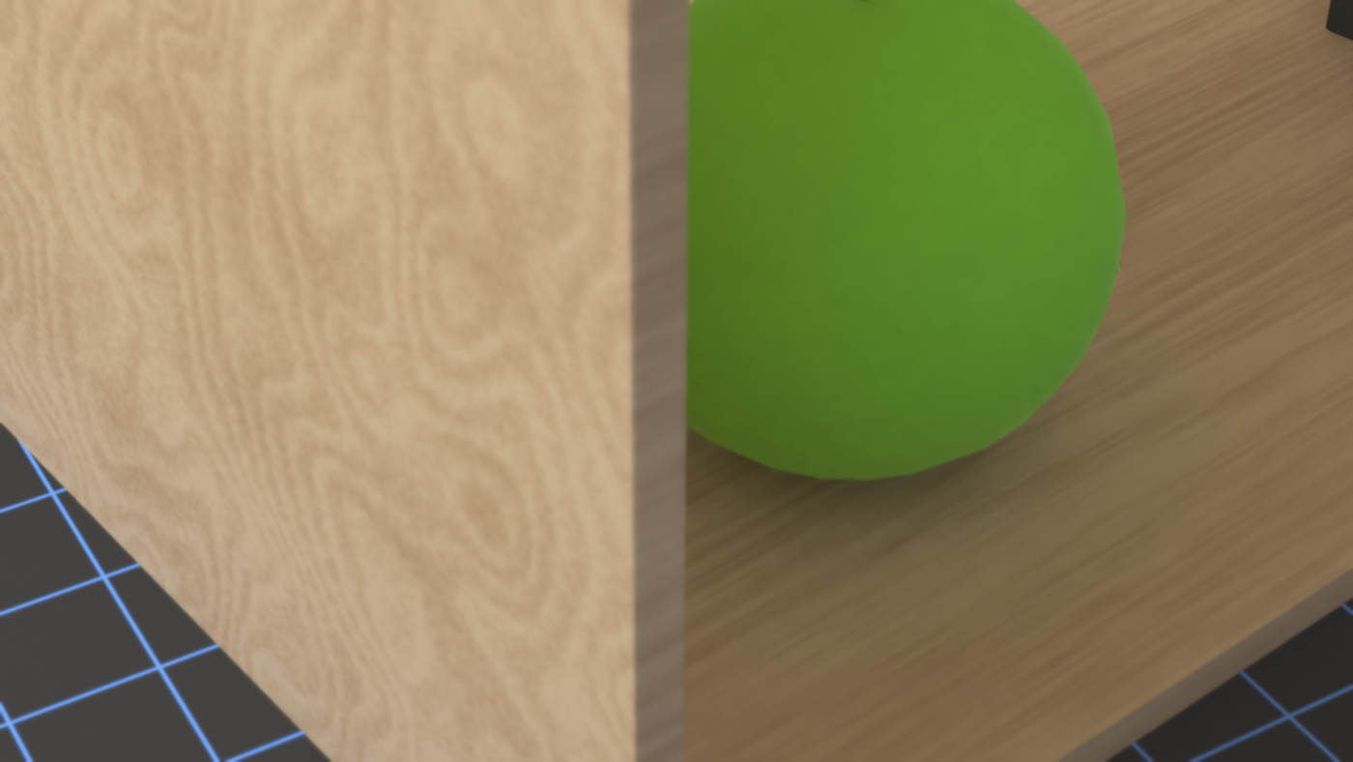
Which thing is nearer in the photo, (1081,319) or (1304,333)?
(1081,319)

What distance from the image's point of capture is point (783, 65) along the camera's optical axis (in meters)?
0.346

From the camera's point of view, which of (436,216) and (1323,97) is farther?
(1323,97)

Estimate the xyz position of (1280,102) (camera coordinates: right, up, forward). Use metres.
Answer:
(0.108, 0.050, 0.469)

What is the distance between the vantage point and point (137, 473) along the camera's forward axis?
1.198ft

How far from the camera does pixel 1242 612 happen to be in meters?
0.363

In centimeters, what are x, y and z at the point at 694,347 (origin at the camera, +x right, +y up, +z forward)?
(0.2, 0.4, 35.2)

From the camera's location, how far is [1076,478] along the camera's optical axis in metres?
0.386

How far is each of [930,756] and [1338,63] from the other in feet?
0.644

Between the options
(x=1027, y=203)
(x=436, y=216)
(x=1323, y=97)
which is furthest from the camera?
(x=1323, y=97)

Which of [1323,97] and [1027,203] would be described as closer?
[1027,203]

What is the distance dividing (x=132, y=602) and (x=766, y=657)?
3.62 inches

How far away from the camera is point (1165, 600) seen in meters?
0.365

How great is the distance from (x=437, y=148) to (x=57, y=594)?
0.473 feet

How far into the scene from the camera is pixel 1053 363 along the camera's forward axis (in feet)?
1.176

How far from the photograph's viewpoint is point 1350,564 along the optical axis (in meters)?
0.371

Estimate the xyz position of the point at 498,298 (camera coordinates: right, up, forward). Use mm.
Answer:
(-18, 8, 260)

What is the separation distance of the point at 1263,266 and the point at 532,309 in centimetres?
20.6

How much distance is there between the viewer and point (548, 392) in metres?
0.259

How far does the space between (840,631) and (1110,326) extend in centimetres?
8.5

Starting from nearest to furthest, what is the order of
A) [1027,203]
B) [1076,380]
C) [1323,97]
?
1. [1027,203]
2. [1076,380]
3. [1323,97]

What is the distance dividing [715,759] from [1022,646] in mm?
47

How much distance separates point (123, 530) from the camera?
38.0 cm
